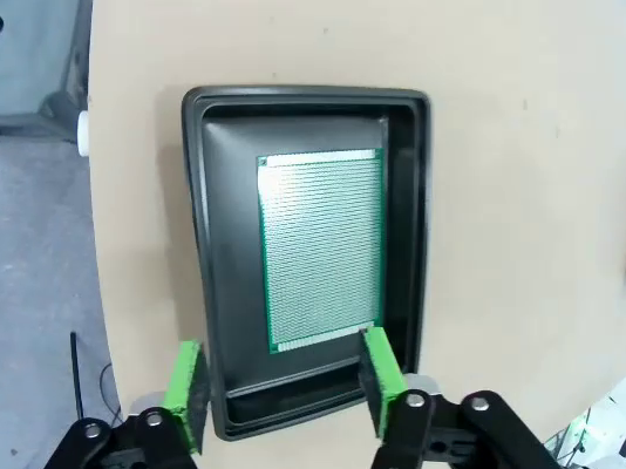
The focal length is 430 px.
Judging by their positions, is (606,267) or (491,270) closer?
(491,270)

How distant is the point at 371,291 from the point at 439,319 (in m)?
0.076

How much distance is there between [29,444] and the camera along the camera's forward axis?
3.320 feet

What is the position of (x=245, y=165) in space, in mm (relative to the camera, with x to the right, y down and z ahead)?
(-35, -36, 220)

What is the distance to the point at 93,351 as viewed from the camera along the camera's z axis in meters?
1.061

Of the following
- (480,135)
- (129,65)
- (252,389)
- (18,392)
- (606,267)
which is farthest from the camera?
(18,392)

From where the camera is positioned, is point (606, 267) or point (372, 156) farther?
point (606, 267)

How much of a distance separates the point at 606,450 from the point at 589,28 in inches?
38.09

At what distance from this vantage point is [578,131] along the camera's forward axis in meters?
0.357

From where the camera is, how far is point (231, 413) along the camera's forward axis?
0.759ft

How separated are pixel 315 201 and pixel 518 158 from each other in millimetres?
189

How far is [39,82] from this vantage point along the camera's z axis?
47.9 cm

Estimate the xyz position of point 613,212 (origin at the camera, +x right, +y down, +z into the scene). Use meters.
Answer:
(0.366, -0.025, 0.426)

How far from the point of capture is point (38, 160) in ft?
2.944

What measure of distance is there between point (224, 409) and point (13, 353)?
3.636 ft

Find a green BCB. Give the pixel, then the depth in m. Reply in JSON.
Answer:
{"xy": [320, 247], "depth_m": 0.252}

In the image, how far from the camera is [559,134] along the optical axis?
1.121 feet

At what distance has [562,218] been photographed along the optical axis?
0.368 m
